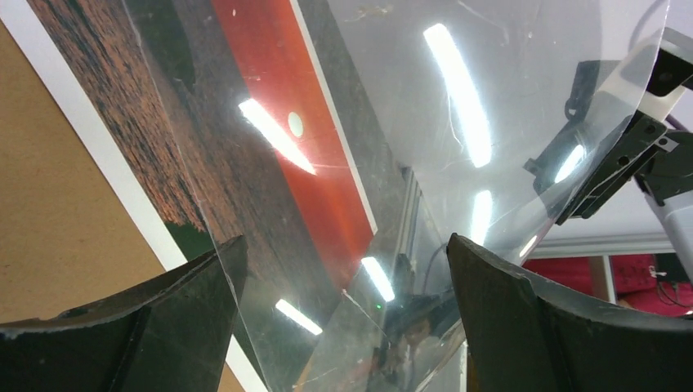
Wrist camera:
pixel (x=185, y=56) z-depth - 25.5 cm
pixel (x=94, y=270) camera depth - 18.5 cm
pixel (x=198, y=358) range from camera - 10.0 cm
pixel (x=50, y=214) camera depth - 17.1 cm
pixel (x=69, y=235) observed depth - 17.7 cm
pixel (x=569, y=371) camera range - 6.7 cm
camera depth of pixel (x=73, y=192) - 18.1 cm
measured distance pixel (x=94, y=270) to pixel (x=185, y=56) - 15.8 cm
